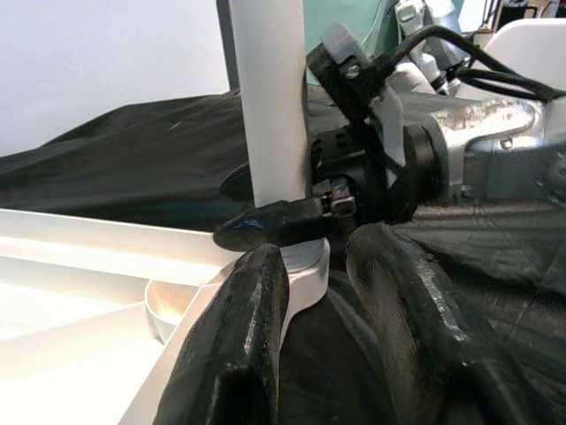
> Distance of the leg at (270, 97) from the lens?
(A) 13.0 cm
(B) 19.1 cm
B
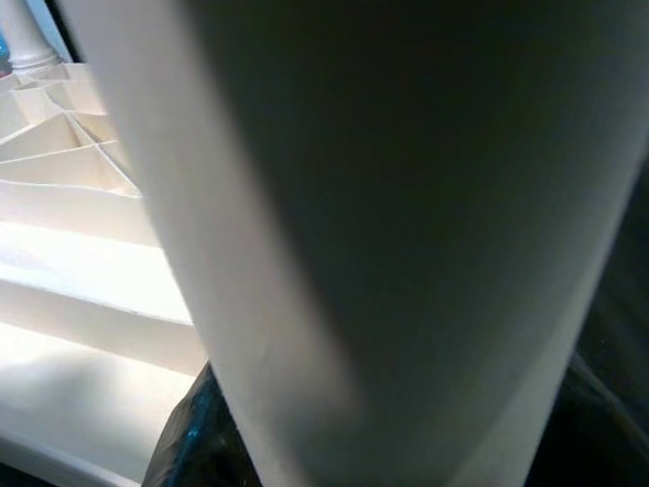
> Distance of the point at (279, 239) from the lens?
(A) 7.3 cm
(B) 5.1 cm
B
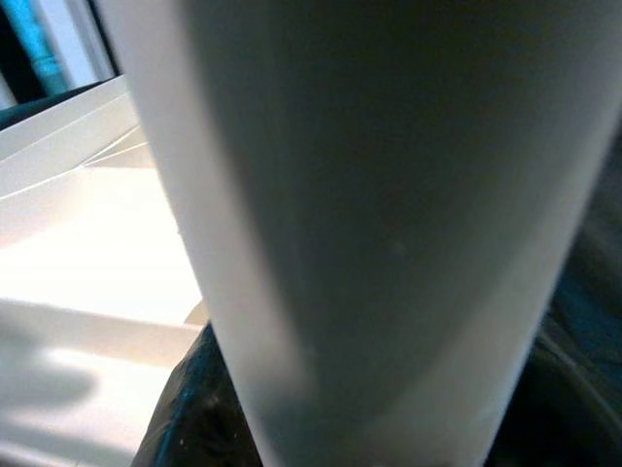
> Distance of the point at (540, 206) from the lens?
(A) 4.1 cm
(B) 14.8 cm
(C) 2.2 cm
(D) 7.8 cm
D
